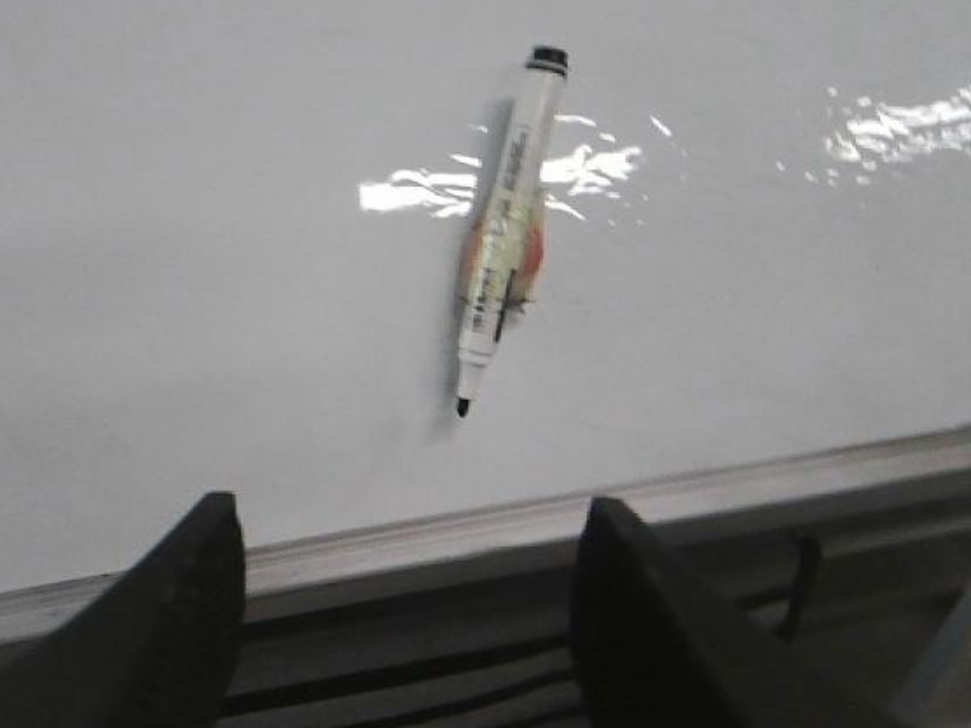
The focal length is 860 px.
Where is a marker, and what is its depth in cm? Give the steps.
Location: (503, 257)
Opposite edges: (457, 394), (567, 59)
Size in the image = √((567 − 457)² + (394 − 59)²) = 353 px
Real size ≈ 12.5 cm
Distance from the camera = focal length × real size / size in the image = 860 × 12.5 / 353 = 30.5 cm
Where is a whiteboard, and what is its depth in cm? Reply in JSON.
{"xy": [165, 163], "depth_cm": 31.4}
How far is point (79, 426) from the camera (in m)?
0.318
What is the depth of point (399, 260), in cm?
32.6
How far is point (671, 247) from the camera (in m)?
0.340
